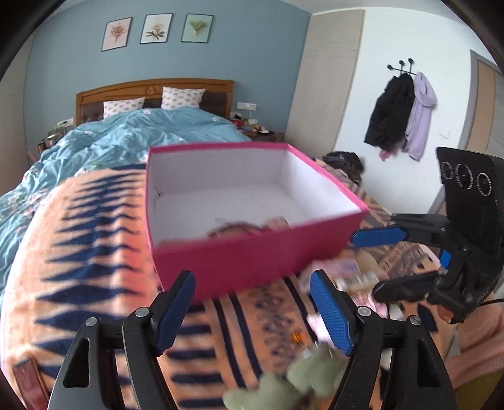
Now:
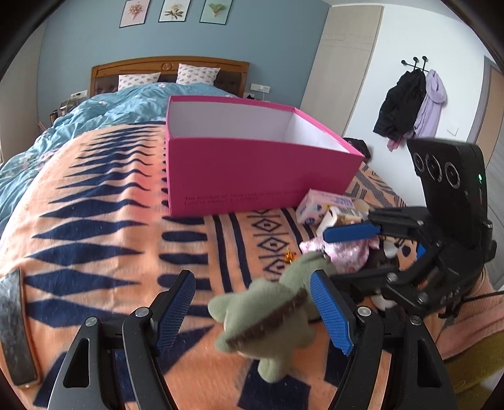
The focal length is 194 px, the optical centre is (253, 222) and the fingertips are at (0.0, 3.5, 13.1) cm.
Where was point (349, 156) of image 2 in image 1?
[352, 214]
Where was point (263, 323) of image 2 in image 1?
out of view
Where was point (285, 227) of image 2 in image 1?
[289, 302]
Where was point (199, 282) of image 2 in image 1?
[211, 376]
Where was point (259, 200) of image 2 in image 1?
[259, 275]
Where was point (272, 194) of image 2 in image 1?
[272, 268]
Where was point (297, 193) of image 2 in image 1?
[299, 260]
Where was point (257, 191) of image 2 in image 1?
[257, 272]
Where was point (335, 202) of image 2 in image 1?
[340, 272]
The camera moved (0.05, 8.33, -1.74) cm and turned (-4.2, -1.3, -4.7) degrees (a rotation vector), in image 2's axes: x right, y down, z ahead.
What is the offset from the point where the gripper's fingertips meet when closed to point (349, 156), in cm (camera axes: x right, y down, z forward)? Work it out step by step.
Same point in image 1: (352, 214)
Lens distortion: too large to triangulate
Depth ≈ 26.0 cm
Right of the camera ≈ 14.8 cm
Down from the camera ≈ -10.2 cm
From the fingertips = (right, down, depth) − fingertips = (14.8, -10.2, 26.0) − (0.0, 3.5, 13.1) = (14.8, -13.7, 12.9) cm
If I closed now, would that point be between the fingertips? no
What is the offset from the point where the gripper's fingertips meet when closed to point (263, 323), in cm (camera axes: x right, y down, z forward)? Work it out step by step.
Same point in image 1: out of view, so can't triangulate
Depth ≈ 10.6 cm
Right of the camera ≈ 0.6 cm
Down from the camera ≈ 6.1 cm
From the fingertips = (right, down, depth) − fingertips = (0.6, 6.1, 10.6) − (0.0, 3.5, 13.1) = (0.6, 2.6, -2.5) cm
If I closed now, would that point be between the fingertips? no
